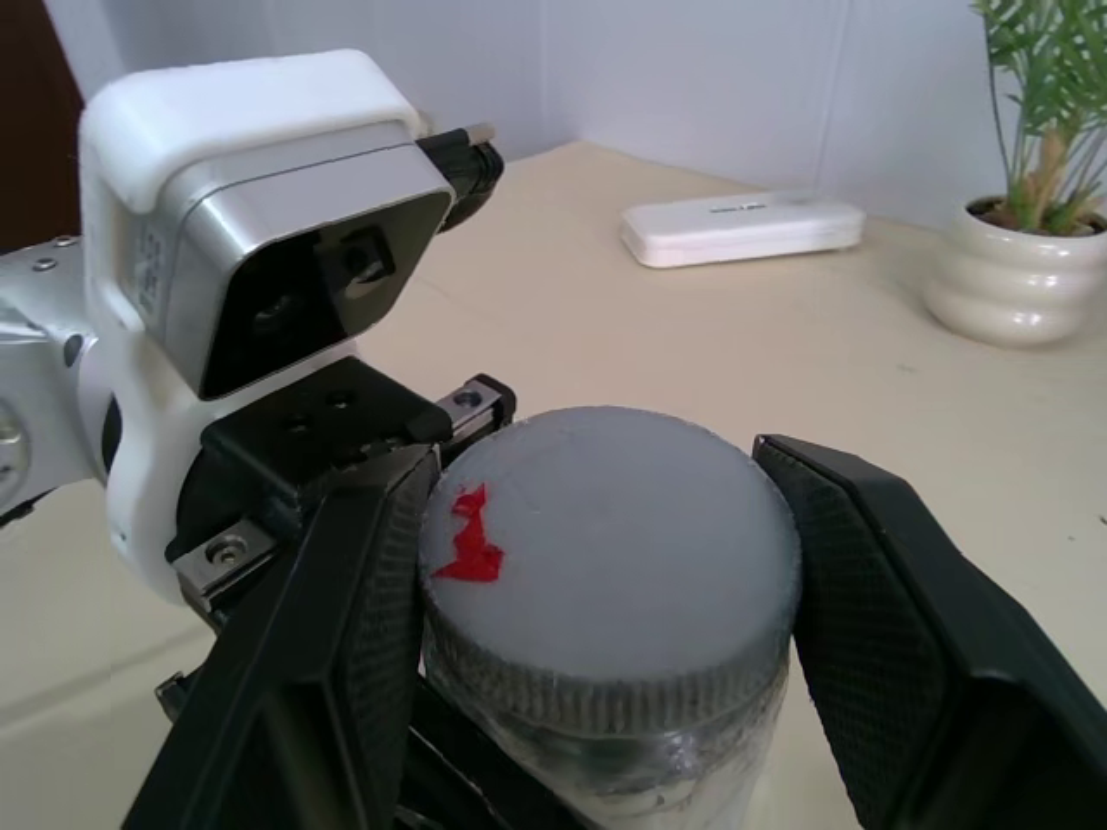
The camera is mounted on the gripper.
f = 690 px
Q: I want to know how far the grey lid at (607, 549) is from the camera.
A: Somewhere near 3.3 in.
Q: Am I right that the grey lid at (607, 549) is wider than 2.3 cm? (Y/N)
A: Y
